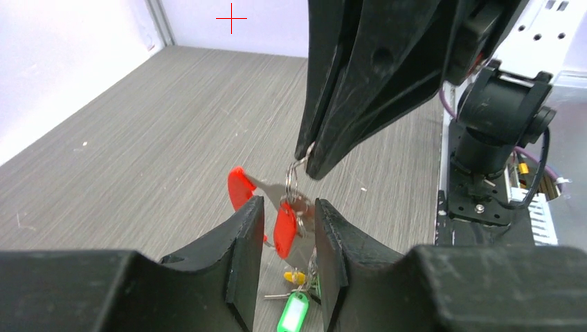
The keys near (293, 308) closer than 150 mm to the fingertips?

no

